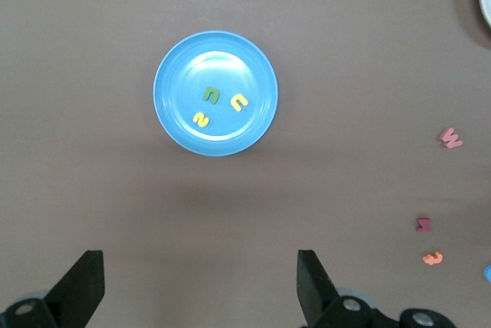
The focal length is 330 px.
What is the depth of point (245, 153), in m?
0.560
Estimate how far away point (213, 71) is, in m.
0.532
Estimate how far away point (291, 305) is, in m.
0.606
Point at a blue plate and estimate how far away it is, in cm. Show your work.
Position in the image: (214, 84)
Endpoints: (153, 93), (277, 93)
Size in pixels = 277 - 153 = 124 px
Real size: about 19.7 cm
Depth = focal length * real size / size in pixels = 330 * 19.7 / 124 = 52.4 cm
